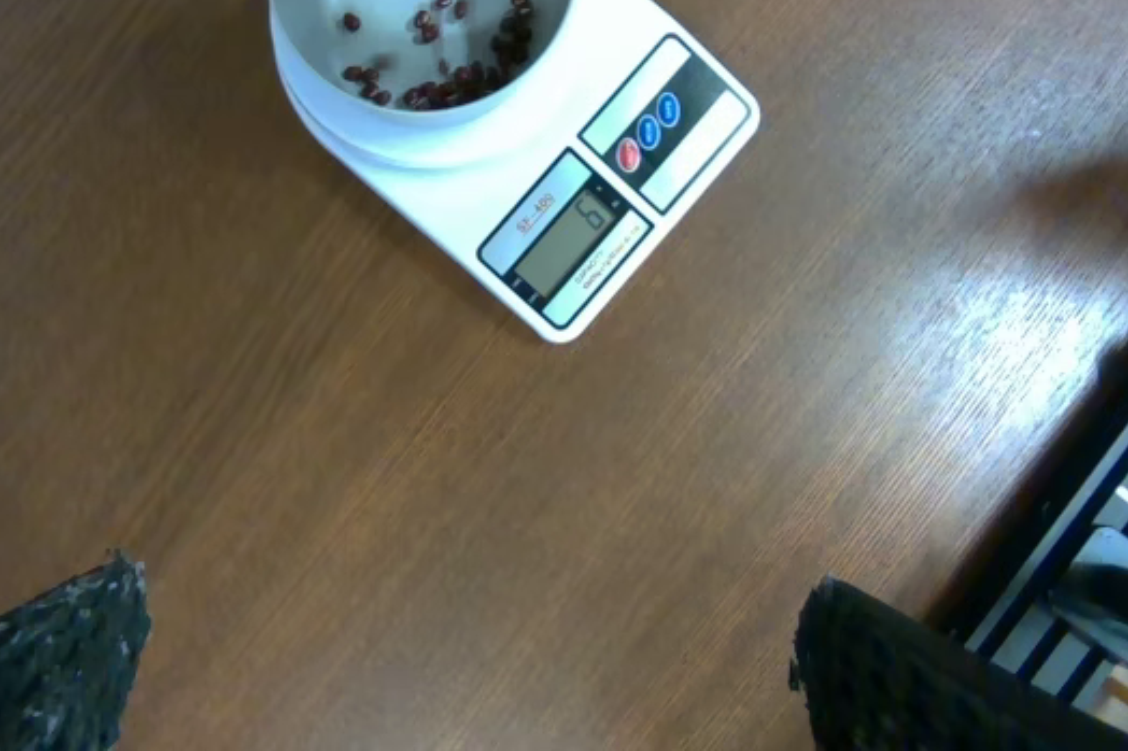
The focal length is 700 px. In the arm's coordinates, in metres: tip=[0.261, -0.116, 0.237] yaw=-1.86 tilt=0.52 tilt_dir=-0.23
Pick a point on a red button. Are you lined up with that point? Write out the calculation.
Red button: pixel (627, 151)
Spot straight below the gripper: (499, 466)
Error right in the picture: about 0.060 m
Error up in the picture: about 0.149 m
Picture right, in the arm's axes = (cos(yaw), sin(yaw)) = (cos(-1.86), sin(-1.86)) = (-0.285, -0.958)
Picture up, in the arm's axes = (-sin(yaw), cos(yaw)) = (0.958, -0.285)
Move = error right * picture right + error up * picture up = 0.060 * (-0.285, -0.958) + 0.149 * (0.958, -0.285) = (0.126, -0.100) m
New position = tip + move = (0.261, -0.116) + (0.126, -0.100) = (0.387, -0.216) m
Distance to move = sqrt(0.126^2 + (-0.100)^2) = 0.161 m
Lined up (within 0.02 m)? 0.161 >= 0.02, so no
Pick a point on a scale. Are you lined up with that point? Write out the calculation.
Scale: pixel (552, 188)
Spot straight below the gripper: (499, 466)
Error right in the picture: about 0.024 m
Error up in the picture: about 0.130 m
Picture right, in the arm's axes = (cos(yaw), sin(yaw)) = (cos(-1.86), sin(-1.86)) = (-0.285, -0.958)
Picture up, in the arm's axes = (-sin(yaw), cos(yaw)) = (0.958, -0.285)
Move = error right * picture right + error up * picture up = 0.024 * (-0.285, -0.958) + 0.130 * (0.958, -0.285) = (0.118, -0.060) m
New position = tip + move = (0.261, -0.116) + (0.118, -0.060) = (0.379, -0.176) m
Distance to move = sqrt(0.118^2 + (-0.060)^2) = 0.132 m
Lined up (within 0.02 m)? 0.132 >= 0.02, so no
